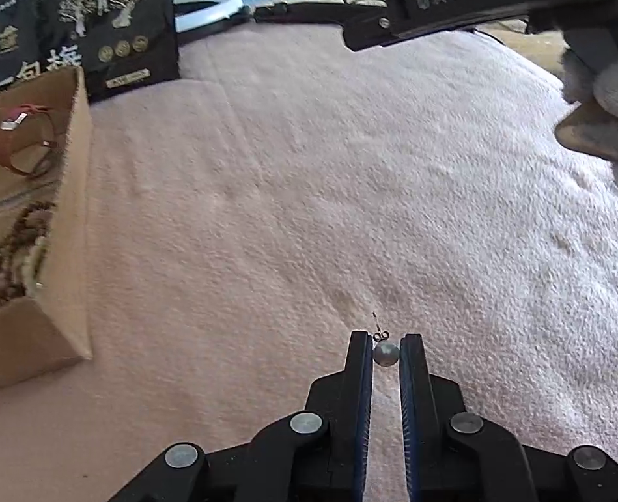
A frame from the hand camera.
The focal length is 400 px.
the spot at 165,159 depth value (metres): 0.293
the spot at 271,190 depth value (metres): 0.269
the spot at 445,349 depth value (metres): 0.196
